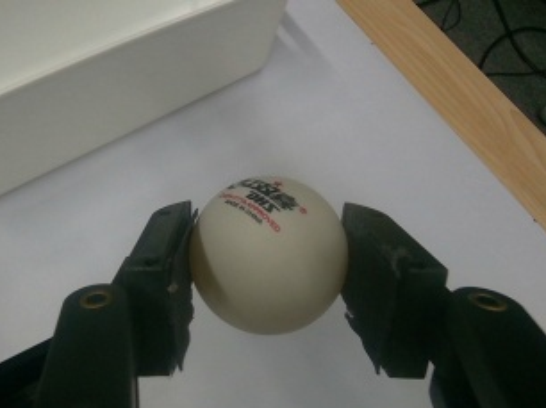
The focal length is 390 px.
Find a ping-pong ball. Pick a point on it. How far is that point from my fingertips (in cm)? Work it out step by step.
Where the fingertips would meet: at (258, 236), depth: about 11.2 cm
Ping-pong ball: at (268, 237), depth: about 8.4 cm
Ahead = object depth - fingertip depth = 8.4 - 11.2 = -2.8 cm
Right of the fingertips: about 0.0 cm
Down from the fingertips: about -0.1 cm
Distance = sqrt(ahead^2 + right^2 + down^2) = sqrt((-2.8)^2 + 0.0^2 + (-0.1)^2) = 2.8 cm
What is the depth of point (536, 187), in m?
0.336
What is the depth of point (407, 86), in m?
0.336
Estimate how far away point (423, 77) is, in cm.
36.1
